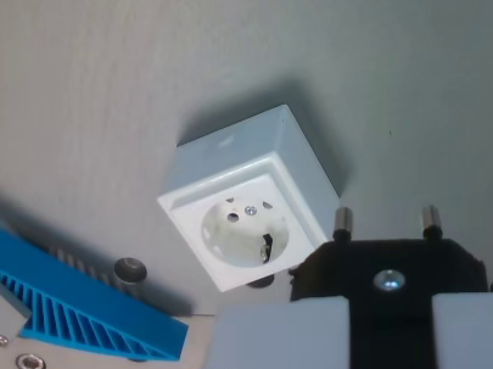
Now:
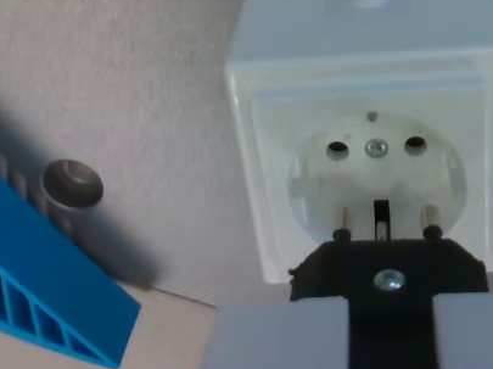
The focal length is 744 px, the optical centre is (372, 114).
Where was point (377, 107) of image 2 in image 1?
[230, 196]
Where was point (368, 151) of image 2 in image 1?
[247, 213]
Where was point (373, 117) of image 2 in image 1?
[231, 200]
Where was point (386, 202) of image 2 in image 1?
[268, 235]
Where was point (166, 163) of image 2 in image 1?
[171, 245]
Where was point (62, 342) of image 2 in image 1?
[145, 353]
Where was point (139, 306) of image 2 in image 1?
[187, 326]
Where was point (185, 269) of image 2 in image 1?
[205, 299]
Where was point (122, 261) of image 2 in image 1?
[171, 304]
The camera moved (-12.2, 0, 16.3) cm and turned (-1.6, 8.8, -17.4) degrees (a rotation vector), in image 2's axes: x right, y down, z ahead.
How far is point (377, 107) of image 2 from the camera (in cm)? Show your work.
Same point in image 1: (230, 196)
Lens distortion: small
With the camera's turn undone = (230, 196) rotated by (1.6, -8.8, 17.4) degrees = (93, 113)
Shift in x = 93 - 377 = -284 px
Pixels from centre = 93 - 372 = -279 px
Depth = (focal length * move right - pixels from centre * move ahead) / shift = (744 * (-12.2) - (-279) * 16.3) / (-284) = (-9076.8 - (-4547.7)) / (-284) = -4529.1 / (-284) = 15.9 cm
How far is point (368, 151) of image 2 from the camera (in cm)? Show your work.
Same point in image 1: (247, 213)
Lens distortion: small
With the camera's turn undone = (247, 213) rotated by (1.6, -8.8, 17.4) degrees = (106, 135)
Shift in x = 106 - 368 = -262 px
Pixels from centre = 106 - 372 = -266 px
Depth = (focal length * move right - pixels from centre * move ahead) / shift = (744 * (-12.2) - (-266) * 16.3) / (-262) = (-9076.8 - (-4335.8)) / (-262) = -4741 / (-262) = 18.1 cm
